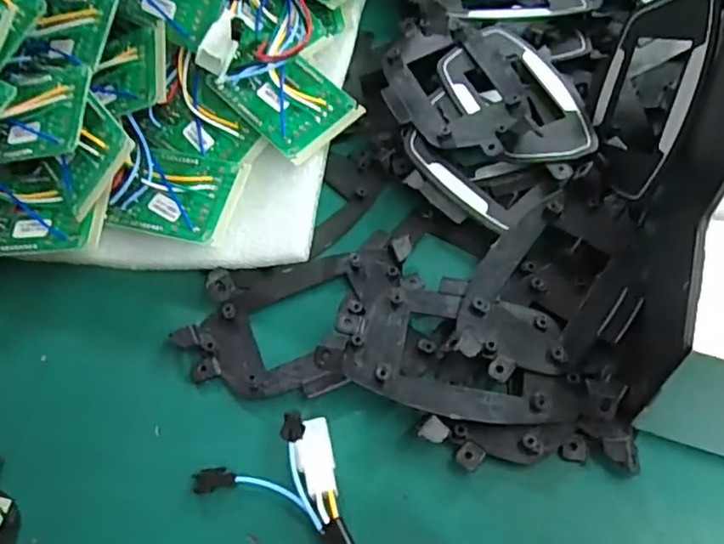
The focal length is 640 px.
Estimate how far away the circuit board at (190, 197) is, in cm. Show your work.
Opposite edges: (114, 181), (233, 205)
Real size ≈ 6.4 cm
Apparent size = √((233 − 114)² + (205 − 181)²) = 121 px
Distance = focal length × real size ÷ apparent size = 640 × 6.4 ÷ 121 = 33.9 cm
